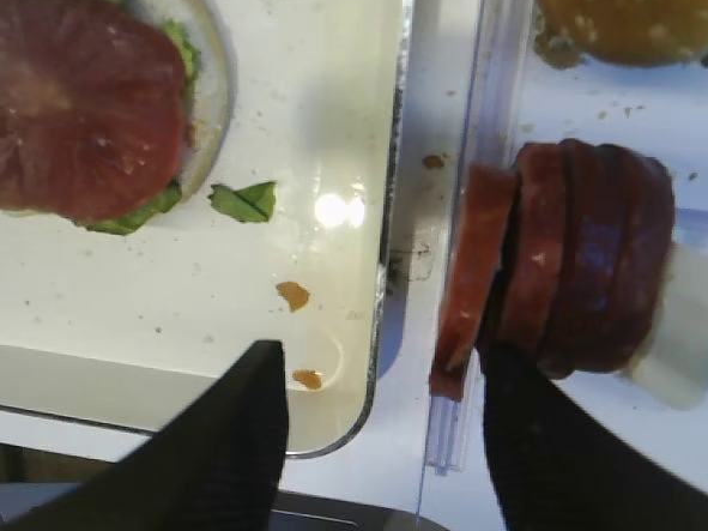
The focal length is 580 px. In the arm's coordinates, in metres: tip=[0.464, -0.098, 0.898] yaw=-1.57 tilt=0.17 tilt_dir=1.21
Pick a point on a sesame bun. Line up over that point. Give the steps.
Sesame bun: at (631, 10)
Going straight down, the gripper lands at: (423, 246)
Error right in the image ≈ 0.042 m
Error up in the image ≈ 0.073 m
Image right, in the arm's axes = (cos(yaw), sin(yaw)) = (cos(-1.57), sin(-1.57)) = (0.001, -1.000)
Image up, in the arm's axes = (-sin(yaw), cos(yaw)) = (1.000, 0.001)
Move = error right * image right + error up * image up = 0.042 * (0.001, -1.000) + 0.073 * (1.000, 0.001) = (0.073, -0.042) m
New position = tip + move = (0.464, -0.098) + (0.073, -0.042) = (0.537, -0.140) m
Distance to move = sqrt(0.073^2 + (-0.042)^2) = 0.084 m
Lined up already (within 0.02 m)? 0.084 >= 0.02, so no
